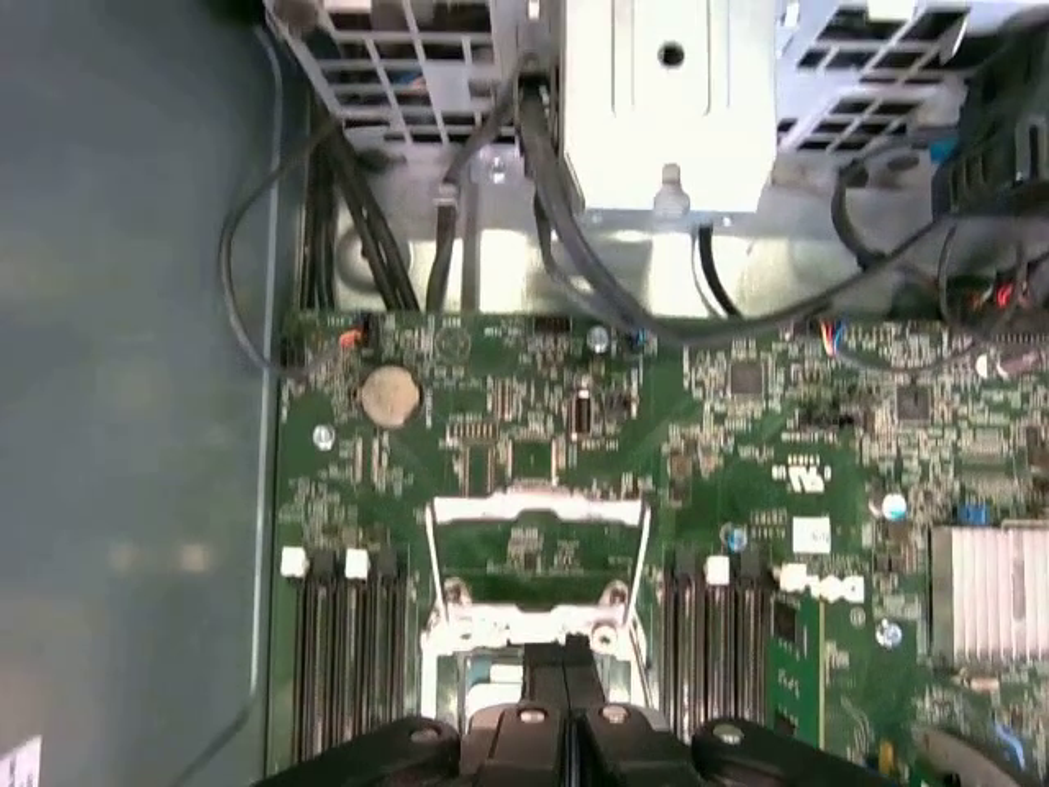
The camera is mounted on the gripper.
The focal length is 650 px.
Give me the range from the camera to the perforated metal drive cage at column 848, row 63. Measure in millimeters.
180 millimeters.
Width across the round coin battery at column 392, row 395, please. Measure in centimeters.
2.1 centimeters.
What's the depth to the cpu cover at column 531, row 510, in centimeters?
21.7 centimeters.
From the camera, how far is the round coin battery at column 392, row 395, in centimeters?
22.0 centimeters.
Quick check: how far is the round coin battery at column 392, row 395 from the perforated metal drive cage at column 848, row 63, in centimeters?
16.9 centimeters.
